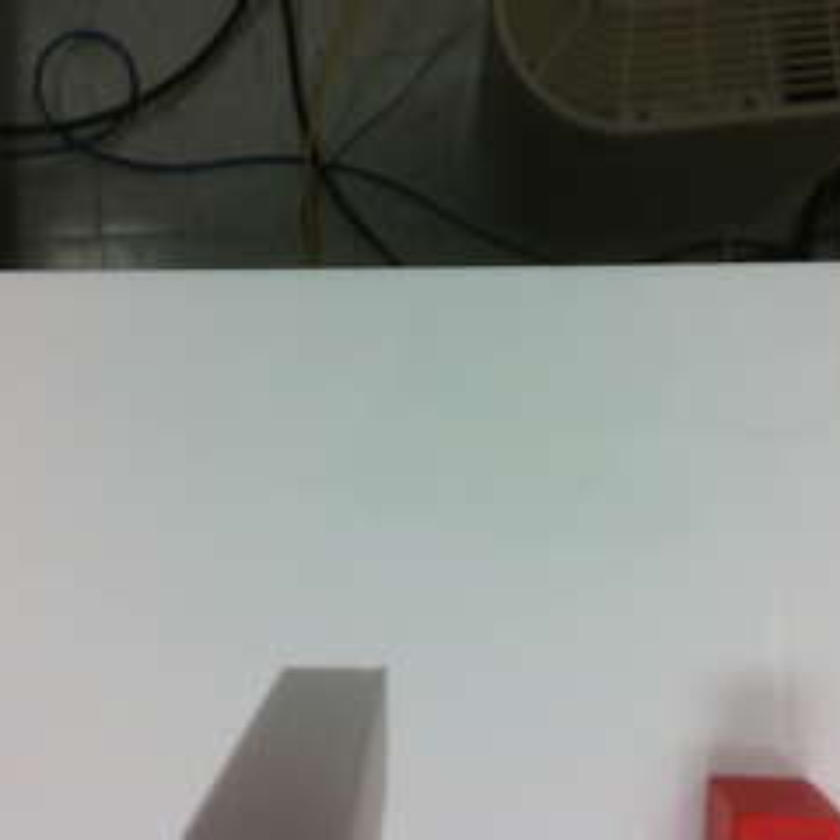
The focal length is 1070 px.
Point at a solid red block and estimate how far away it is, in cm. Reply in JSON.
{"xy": [775, 806], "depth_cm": 27.6}
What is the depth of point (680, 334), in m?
0.301
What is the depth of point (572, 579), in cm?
30.0
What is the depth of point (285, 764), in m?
0.104
